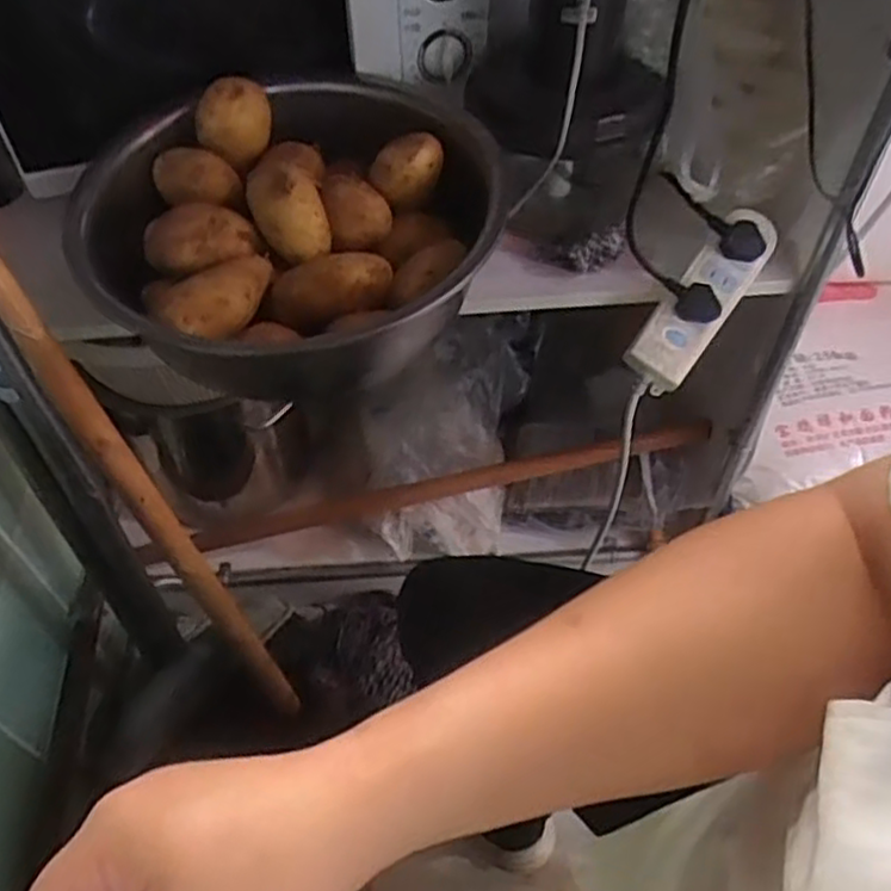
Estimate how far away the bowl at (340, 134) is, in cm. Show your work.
Edges: (61, 234), (500, 232)
Actual size ≈ 37.6 cm
Apparent size = √((500 − 61)² + (234 − 232)²) = 439 px
Focal length ≈ 830 px
Depth = focal length × actual size / apparent size = 830 × 37.6 / 439 = 71.1 cm
